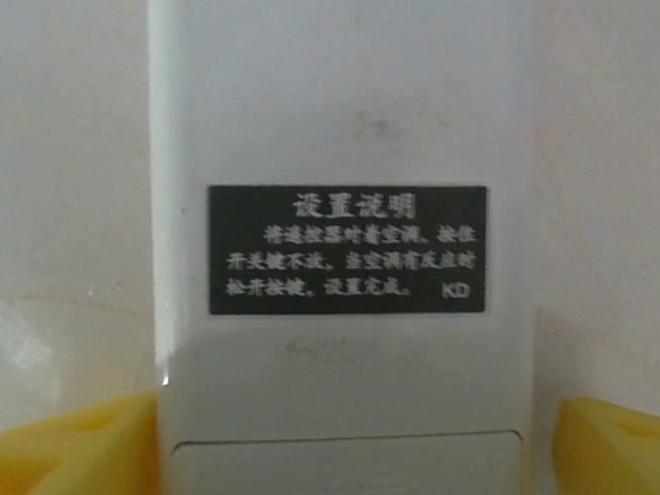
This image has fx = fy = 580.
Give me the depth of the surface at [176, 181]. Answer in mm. about 75 millimeters
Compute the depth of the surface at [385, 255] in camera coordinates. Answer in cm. about 7.7 centimeters
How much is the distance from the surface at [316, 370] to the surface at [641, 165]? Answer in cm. about 6.5 centimeters
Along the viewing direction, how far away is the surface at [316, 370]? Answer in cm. about 7.8 centimeters
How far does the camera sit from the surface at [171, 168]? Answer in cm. about 7.5 centimeters
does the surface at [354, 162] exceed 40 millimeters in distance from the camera yep
